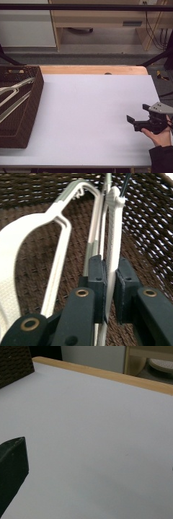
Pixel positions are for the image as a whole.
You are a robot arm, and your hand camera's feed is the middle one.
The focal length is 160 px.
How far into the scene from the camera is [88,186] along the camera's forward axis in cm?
29.9

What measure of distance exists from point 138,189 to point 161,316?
228mm

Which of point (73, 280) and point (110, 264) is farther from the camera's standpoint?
point (73, 280)

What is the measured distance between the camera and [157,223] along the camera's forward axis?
0.223m

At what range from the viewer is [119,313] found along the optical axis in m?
0.081

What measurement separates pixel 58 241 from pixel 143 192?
15.0 centimetres

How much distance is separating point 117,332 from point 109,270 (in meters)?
0.141

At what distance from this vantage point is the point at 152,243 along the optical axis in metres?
0.242

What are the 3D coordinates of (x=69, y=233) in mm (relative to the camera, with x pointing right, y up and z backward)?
(-28, 44, -263)

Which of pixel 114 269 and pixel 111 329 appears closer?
pixel 114 269

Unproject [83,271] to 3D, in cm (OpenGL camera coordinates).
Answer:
(-0.3, -1.8, -23.1)

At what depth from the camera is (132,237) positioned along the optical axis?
279 millimetres

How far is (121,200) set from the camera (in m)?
0.086

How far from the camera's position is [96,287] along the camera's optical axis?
0.079 m

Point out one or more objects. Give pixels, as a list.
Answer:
- white hanger (114, 223)

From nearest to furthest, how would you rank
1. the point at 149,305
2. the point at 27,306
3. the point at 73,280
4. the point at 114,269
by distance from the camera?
the point at 149,305, the point at 114,269, the point at 27,306, the point at 73,280

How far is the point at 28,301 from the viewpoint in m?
0.198

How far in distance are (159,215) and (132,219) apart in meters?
0.058
